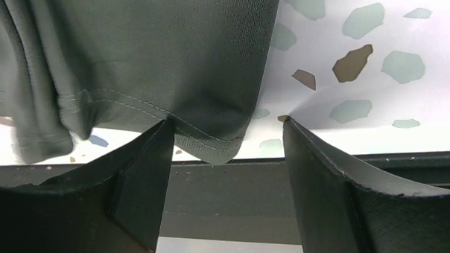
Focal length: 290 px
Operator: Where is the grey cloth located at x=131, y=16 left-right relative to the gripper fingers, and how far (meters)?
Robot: 0.039 meters to the left, roughly.
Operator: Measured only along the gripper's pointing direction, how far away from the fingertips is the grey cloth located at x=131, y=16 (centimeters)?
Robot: That'd be 1.6 centimeters.
